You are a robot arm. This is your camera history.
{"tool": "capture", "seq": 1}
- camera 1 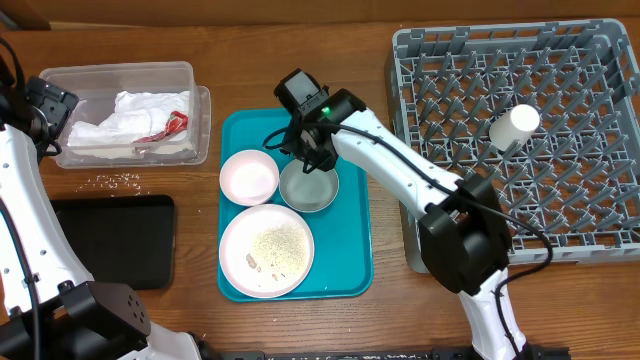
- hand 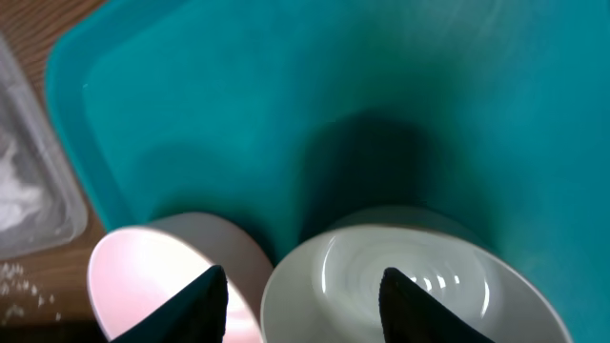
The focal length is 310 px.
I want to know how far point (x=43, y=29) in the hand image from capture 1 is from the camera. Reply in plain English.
From where the picture was taken, point (x=43, y=29) in the hand image from capture 1 is about 20.9 centimeters away.

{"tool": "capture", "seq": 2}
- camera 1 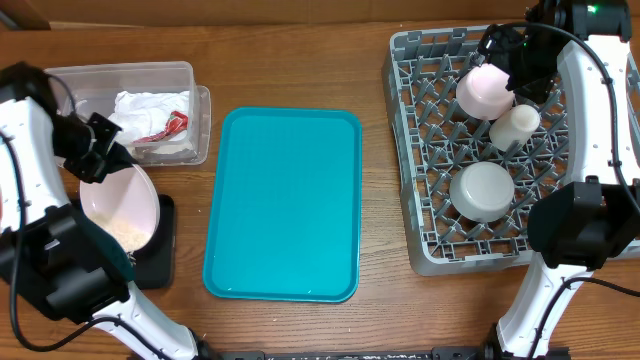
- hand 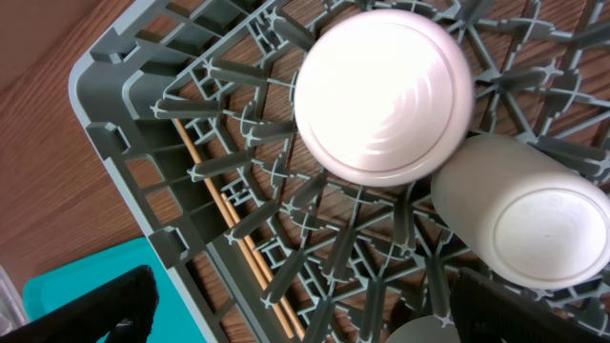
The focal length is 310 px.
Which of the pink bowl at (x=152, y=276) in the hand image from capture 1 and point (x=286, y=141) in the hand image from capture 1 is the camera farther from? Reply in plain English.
Of the two, the pink bowl at (x=152, y=276) in the hand image from capture 1 and point (x=286, y=141) in the hand image from capture 1, the farther is the pink bowl at (x=152, y=276) in the hand image from capture 1.

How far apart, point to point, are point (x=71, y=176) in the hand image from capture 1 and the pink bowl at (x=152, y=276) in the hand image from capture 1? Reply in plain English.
The Euclidean distance from point (x=71, y=176) in the hand image from capture 1 to the pink bowl at (x=152, y=276) in the hand image from capture 1 measures 10.2 centimeters.

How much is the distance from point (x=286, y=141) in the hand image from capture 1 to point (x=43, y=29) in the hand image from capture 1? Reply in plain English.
The segment joining point (x=286, y=141) in the hand image from capture 1 and point (x=43, y=29) in the hand image from capture 1 has a length of 19.0 centimeters.

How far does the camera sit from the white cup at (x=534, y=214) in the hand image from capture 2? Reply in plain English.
The depth of the white cup at (x=534, y=214) in the hand image from capture 2 is 13.7 centimeters.

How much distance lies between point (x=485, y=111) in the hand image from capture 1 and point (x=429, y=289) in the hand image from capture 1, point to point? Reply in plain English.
A straight line from point (x=485, y=111) in the hand image from capture 1 to point (x=429, y=289) in the hand image from capture 1 would be 9.1 centimeters long.

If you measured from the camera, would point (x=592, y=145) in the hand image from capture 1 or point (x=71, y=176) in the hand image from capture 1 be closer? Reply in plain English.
Between point (x=71, y=176) in the hand image from capture 1 and point (x=592, y=145) in the hand image from capture 1, the nearer to the camera turns out to be point (x=592, y=145) in the hand image from capture 1.

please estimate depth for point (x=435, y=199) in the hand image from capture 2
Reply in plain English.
From the look of it, point (x=435, y=199) in the hand image from capture 2 is 21.2 centimeters from the camera.

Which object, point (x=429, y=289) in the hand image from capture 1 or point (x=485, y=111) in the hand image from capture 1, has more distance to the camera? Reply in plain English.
Of point (x=429, y=289) in the hand image from capture 1 and point (x=485, y=111) in the hand image from capture 1, the one with the larger depth is point (x=429, y=289) in the hand image from capture 1.

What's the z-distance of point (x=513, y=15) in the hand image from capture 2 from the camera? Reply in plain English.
Point (x=513, y=15) in the hand image from capture 2 appears at a camera distance of 22.1 centimeters.

